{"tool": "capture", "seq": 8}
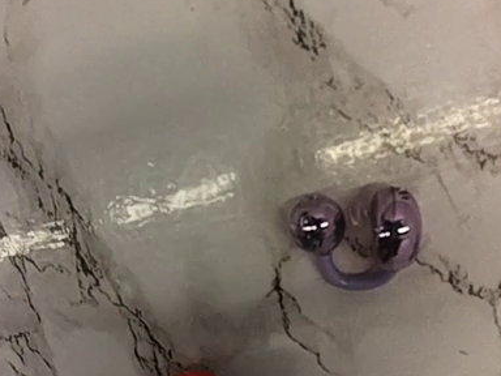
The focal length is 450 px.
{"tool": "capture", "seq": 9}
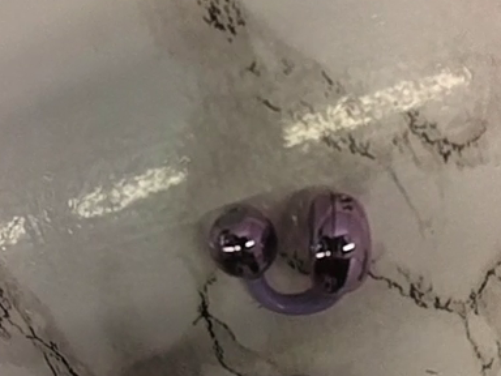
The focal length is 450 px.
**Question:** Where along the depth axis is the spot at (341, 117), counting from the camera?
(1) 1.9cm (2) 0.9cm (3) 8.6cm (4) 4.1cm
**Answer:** (3)

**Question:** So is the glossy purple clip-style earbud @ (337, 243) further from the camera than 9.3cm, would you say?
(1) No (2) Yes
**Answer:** (1)

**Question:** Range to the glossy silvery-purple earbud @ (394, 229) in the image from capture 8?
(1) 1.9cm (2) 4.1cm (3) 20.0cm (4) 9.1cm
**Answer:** (4)

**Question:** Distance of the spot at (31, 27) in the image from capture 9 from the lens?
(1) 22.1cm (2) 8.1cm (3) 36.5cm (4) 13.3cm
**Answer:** (2)

